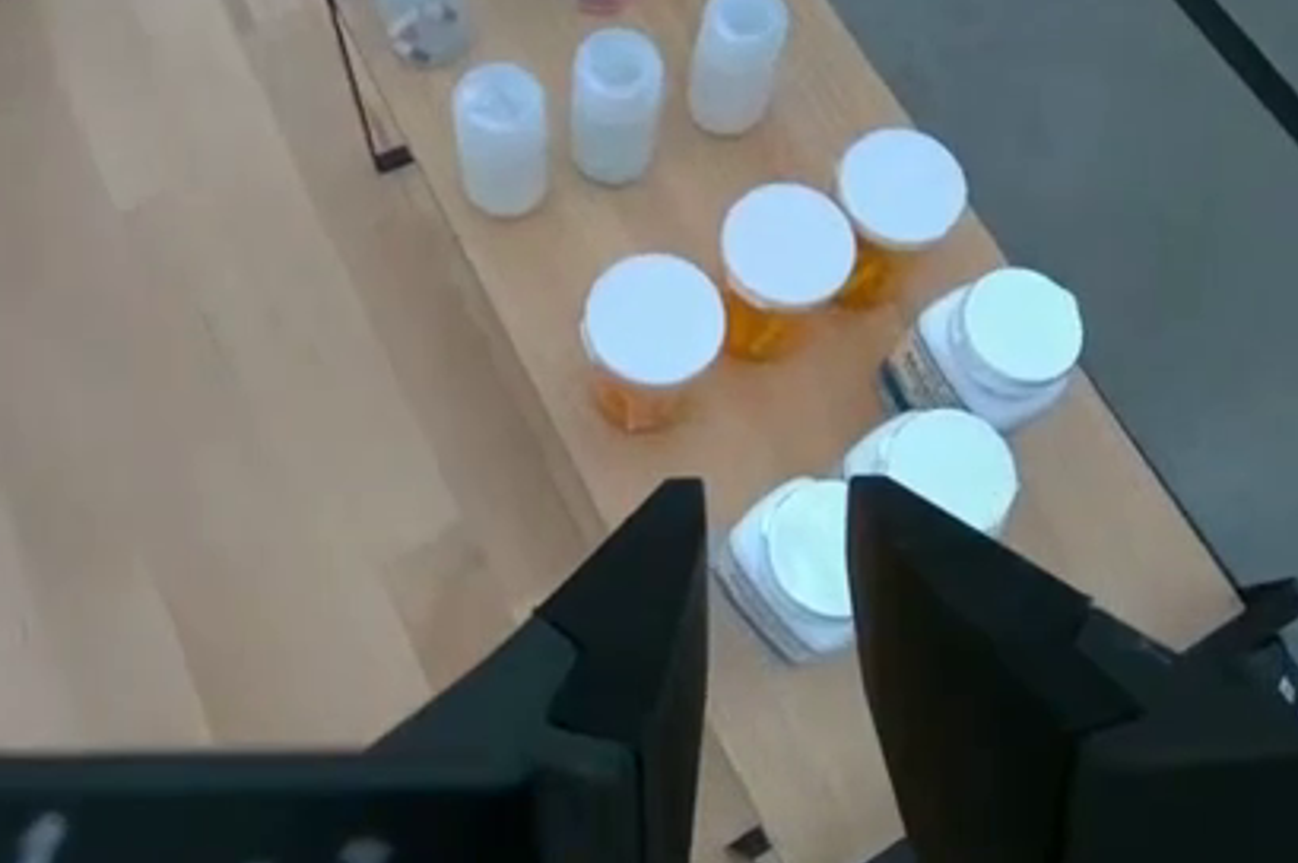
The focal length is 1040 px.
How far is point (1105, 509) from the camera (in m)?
0.388
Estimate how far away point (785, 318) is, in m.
0.359
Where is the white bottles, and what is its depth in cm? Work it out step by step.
Position in the image: (947, 433)
Edge pixels: (873, 431), (1020, 490)
Span in pixels = √((1020 − 873)² + (490 − 431)²) = 158 px
Actual span ≈ 4.6 cm
Distance = focal length × actual span ÷ span in pixels = 1040 × 4.6 ÷ 158 = 30.3 cm
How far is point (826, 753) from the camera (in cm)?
35.0
